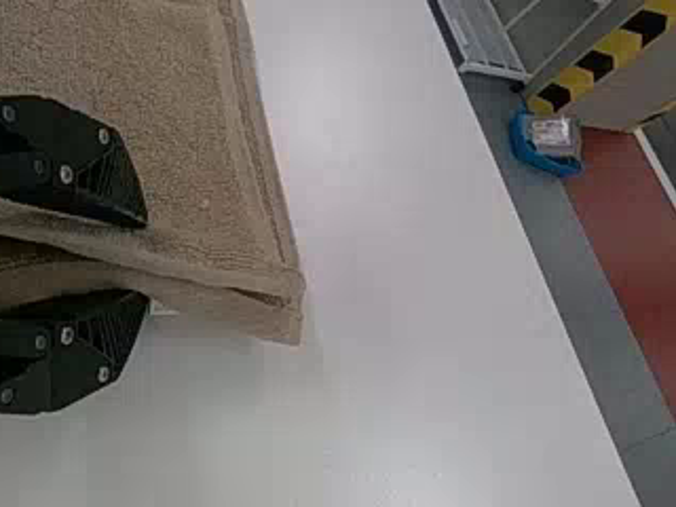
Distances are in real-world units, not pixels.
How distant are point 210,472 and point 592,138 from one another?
2594mm

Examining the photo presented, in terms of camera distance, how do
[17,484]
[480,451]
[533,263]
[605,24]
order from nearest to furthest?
[17,484], [480,451], [533,263], [605,24]

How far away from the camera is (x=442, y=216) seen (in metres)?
0.324

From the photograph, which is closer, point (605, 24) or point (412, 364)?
point (412, 364)

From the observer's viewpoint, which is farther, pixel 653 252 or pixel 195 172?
pixel 653 252

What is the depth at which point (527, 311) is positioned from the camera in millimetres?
323

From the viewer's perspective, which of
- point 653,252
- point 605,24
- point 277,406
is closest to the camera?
point 277,406

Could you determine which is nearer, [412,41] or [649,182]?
[412,41]

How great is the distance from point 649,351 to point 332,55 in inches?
77.63

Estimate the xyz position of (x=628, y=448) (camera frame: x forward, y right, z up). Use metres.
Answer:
(1.544, 0.934, -0.632)

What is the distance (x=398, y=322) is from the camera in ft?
0.885

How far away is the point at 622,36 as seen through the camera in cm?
178.4

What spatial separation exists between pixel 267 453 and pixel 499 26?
2.367 meters

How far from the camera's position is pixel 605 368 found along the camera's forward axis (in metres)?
1.653

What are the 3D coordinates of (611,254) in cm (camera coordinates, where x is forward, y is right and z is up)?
(198.2, 113.3, -0.4)

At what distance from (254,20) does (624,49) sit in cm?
197.3

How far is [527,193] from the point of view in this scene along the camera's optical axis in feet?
6.084

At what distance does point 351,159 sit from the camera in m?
0.307

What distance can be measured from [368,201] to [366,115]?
0.074 meters

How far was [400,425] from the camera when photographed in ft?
0.797

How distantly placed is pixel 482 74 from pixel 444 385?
207.1 centimetres

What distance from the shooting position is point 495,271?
12.80 inches

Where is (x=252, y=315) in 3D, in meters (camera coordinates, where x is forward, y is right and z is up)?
(0.215, -0.041, -0.030)
